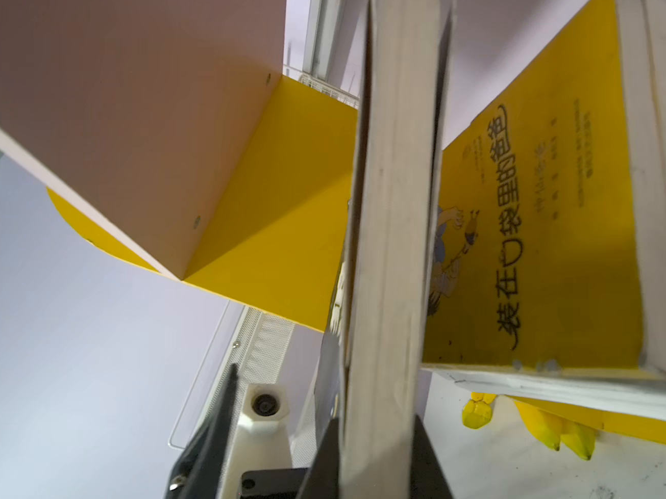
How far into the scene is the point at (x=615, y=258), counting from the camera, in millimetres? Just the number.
98
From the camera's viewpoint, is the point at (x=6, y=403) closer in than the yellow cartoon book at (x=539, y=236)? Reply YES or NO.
NO
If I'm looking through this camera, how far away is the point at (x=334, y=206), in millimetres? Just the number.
306
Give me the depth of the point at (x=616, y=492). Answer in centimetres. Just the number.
28.1
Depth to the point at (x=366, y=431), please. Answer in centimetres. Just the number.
6.9
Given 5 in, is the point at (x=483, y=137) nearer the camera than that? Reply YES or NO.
NO
